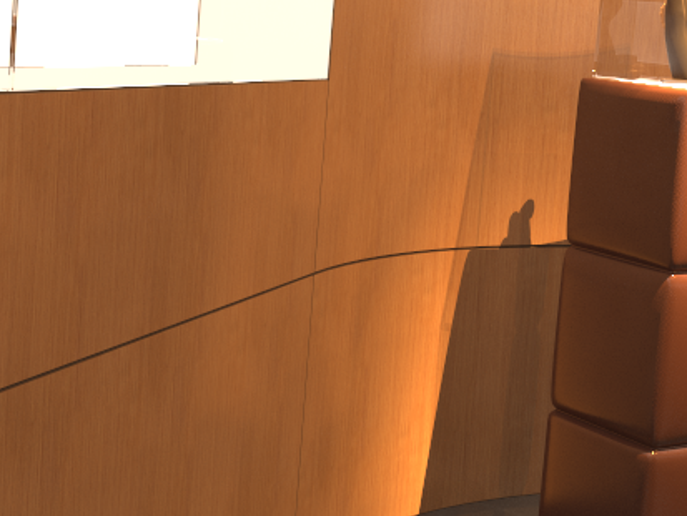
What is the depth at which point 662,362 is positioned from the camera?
12.9 ft

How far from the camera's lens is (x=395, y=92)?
13.7ft

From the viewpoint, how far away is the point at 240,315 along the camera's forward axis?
3.52m

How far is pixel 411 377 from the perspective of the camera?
4.48 m

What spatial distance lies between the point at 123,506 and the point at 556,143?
2.11 m

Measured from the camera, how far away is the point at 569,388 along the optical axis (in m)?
4.23

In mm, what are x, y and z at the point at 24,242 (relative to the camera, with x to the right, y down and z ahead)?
(-550, -29, 2615)

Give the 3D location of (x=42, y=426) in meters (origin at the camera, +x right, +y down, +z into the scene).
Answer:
(-0.54, 0.30, 2.76)

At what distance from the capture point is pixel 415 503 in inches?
181

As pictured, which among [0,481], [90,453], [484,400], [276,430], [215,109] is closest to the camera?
[0,481]

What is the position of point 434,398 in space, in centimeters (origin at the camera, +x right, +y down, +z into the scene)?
(28, 43, 457)

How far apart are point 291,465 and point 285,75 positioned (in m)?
1.06

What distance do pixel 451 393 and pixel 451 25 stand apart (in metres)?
1.14

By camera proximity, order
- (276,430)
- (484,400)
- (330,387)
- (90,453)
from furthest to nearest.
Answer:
(484,400) > (330,387) > (276,430) > (90,453)

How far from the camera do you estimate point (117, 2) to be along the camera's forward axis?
2800 mm

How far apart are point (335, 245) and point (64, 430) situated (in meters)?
1.35

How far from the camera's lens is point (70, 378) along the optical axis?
2.83 meters

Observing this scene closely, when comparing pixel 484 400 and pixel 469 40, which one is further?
pixel 484 400

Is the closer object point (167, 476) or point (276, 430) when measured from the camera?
point (167, 476)

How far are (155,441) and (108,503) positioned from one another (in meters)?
0.20

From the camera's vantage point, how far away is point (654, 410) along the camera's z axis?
3.95 m

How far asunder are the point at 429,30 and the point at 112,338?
5.58 ft

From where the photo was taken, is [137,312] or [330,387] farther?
[330,387]
